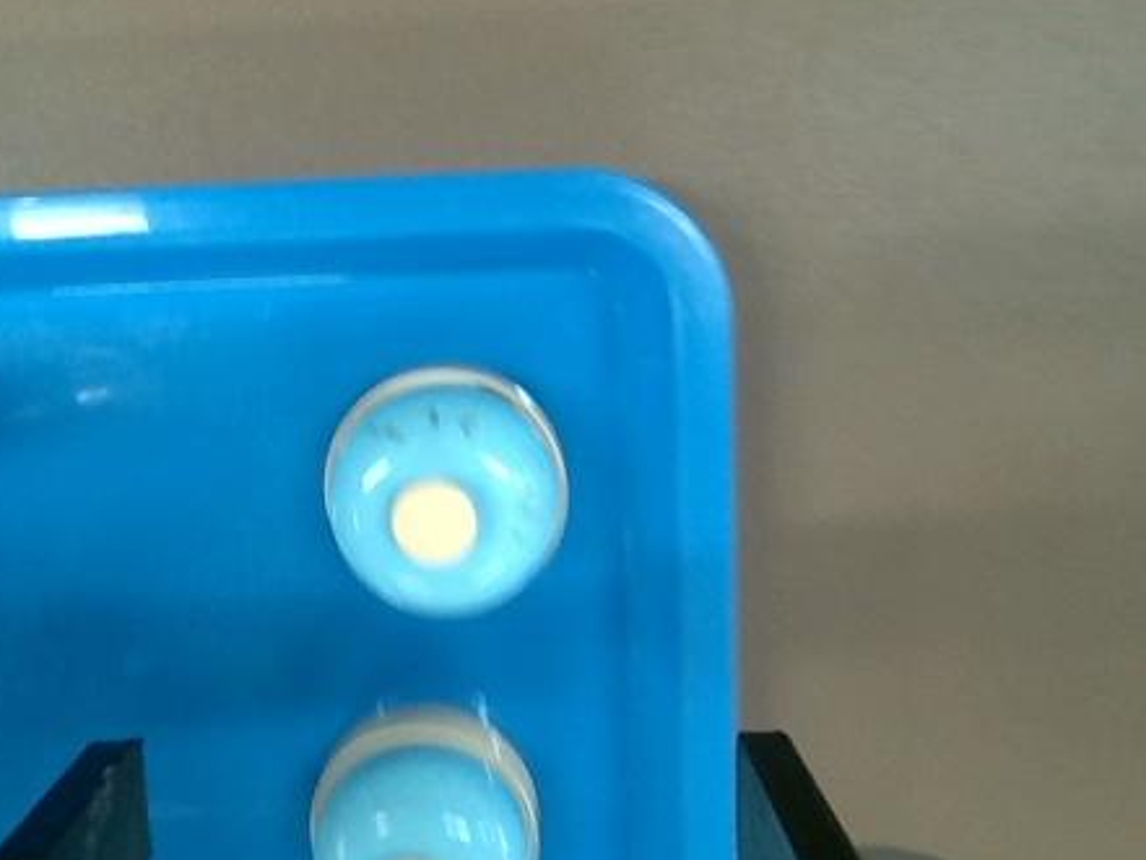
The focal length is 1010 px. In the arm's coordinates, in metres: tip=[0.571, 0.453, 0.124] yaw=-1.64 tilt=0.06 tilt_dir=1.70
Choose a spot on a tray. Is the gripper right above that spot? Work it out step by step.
Tray: at (697, 539)
Going straight down, the gripper lands at: (481, 587)
Error right in the picture ≈ 0.053 m
Error up in the picture ≈ 0.010 m
Picture right, in the arm's axes = (cos(yaw), sin(yaw)) = (cos(-1.64), sin(-1.64)) = (-0.069, -0.998)
Picture up, in the arm's axes = (-sin(yaw), cos(yaw)) = (0.998, -0.069)
Move = error right · picture right + error up · picture up = 0.053 · (-0.069, -0.998) + 0.010 · (0.998, -0.069) = (0.006, -0.054) m
Target = tip + move = (0.571, 0.453) + (0.006, -0.054) = (0.577, 0.399) m
Length of the move = √(0.006² + (-0.054)²) = 0.054 m
Lined up (within 0.02 m)? 0.054 ≥ 0.02, so no
